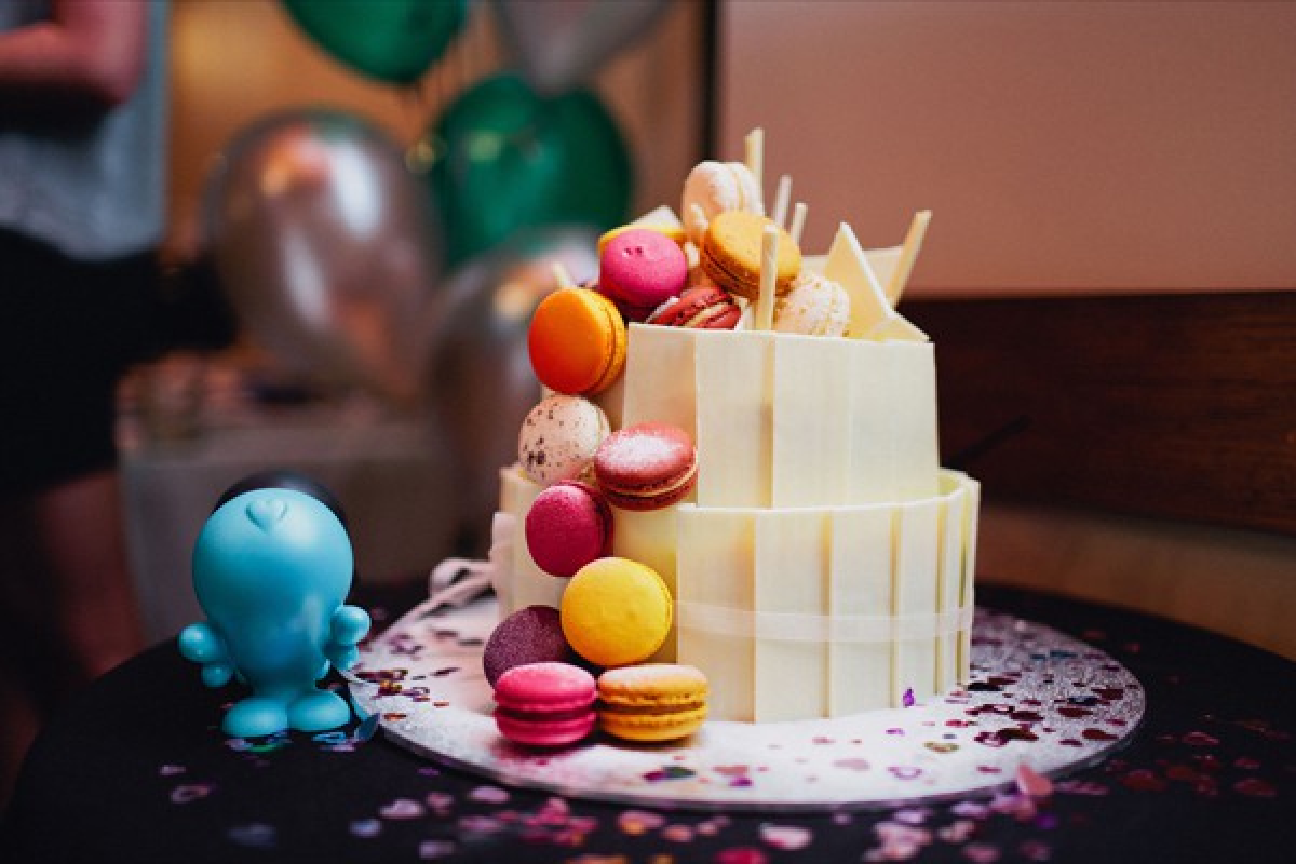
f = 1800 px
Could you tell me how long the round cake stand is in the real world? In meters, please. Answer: 0.395 m
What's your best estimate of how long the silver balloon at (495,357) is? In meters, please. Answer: 0.267 m
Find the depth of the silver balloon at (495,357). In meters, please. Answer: 1.463 m
